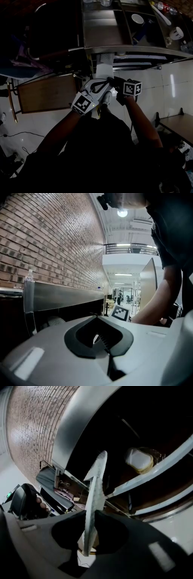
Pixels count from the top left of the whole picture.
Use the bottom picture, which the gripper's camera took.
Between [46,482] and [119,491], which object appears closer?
[119,491]

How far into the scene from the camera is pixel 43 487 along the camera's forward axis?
17.97 inches

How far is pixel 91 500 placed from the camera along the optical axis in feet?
0.328

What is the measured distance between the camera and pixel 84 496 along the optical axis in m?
0.299

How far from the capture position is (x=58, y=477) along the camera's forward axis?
0.271 metres

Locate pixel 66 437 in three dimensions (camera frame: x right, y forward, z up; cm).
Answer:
(-8.1, 12.3, 12.7)

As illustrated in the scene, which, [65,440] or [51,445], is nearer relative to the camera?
[65,440]

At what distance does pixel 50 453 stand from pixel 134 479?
3.519 feet

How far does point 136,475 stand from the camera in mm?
208

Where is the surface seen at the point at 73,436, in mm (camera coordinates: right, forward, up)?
(-57, 119, 122)

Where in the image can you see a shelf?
[166,467]

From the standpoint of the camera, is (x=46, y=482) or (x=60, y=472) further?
(x=46, y=482)

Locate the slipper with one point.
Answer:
[95, 484]

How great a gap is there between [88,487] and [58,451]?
179mm

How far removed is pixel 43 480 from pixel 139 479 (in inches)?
31.34

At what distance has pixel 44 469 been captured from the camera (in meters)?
0.562

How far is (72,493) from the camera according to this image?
15.68 inches

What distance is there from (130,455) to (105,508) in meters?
0.346

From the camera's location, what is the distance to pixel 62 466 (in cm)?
19.8

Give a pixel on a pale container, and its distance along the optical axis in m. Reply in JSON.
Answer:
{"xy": [139, 459], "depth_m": 0.196}
